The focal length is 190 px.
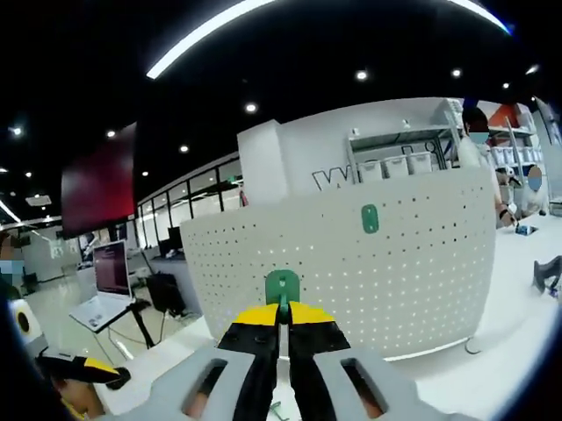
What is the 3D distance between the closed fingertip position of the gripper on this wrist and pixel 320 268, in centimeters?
18.9

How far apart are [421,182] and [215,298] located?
0.504m

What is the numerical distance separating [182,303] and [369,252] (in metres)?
2.643

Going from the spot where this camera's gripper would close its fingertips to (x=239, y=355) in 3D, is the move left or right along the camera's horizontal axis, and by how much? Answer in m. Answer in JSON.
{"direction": "left", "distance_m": 0.027}

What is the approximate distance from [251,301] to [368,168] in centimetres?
203.7

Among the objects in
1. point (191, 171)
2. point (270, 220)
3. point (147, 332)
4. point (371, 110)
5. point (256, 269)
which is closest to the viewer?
point (270, 220)

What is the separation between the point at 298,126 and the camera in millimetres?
2753

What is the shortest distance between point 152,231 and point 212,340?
5.960 meters

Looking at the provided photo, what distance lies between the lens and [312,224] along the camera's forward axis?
1.001 feet

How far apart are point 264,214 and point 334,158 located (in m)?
2.524

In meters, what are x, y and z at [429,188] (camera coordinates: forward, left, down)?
(0.224, -0.230, -0.045)

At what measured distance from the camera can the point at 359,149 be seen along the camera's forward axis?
2210 millimetres

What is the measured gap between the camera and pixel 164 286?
2023 mm

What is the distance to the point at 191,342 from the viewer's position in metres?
0.432

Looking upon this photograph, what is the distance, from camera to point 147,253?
13.412 feet

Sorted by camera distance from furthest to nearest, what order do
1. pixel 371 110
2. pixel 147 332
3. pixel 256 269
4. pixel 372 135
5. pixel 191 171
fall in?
pixel 191 171 → pixel 371 110 → pixel 372 135 → pixel 147 332 → pixel 256 269

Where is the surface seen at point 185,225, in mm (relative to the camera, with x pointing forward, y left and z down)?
(429, 252, 23)

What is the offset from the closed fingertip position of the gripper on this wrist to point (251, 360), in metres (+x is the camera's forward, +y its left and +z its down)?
(-0.077, 0.023, -0.004)

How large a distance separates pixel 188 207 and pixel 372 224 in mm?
4868

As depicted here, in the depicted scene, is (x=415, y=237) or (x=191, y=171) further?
(x=191, y=171)

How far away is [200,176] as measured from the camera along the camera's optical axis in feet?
13.605

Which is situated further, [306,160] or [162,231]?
[162,231]

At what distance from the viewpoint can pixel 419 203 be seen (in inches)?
9.22

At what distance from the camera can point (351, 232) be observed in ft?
0.923

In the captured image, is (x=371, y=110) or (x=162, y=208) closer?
(x=371, y=110)

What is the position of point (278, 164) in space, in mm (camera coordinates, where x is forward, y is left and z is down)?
(2607, 74, -756)

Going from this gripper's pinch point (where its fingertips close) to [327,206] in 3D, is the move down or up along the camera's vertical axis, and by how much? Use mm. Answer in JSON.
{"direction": "up", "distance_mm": 72}
